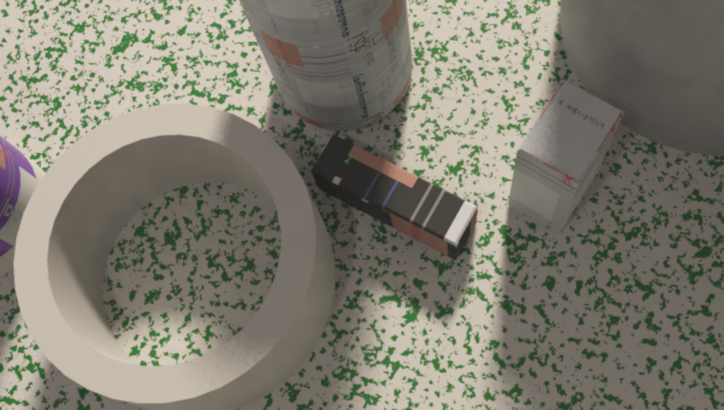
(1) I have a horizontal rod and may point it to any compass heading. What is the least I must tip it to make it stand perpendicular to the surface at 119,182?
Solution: 0 degrees
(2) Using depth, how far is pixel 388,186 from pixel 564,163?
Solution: 6.6 cm
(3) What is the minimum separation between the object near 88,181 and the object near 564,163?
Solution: 6.6 cm
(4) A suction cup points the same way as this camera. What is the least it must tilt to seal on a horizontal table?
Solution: 19 degrees
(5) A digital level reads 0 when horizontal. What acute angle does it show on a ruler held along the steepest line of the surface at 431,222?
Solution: 0 degrees
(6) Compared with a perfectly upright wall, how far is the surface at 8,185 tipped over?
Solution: 0 degrees
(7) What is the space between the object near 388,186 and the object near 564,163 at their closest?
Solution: 1.3 cm
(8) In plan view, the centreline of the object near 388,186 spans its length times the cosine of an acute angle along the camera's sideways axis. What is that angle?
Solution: 30 degrees
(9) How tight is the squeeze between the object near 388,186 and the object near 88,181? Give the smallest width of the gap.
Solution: 0.5 cm
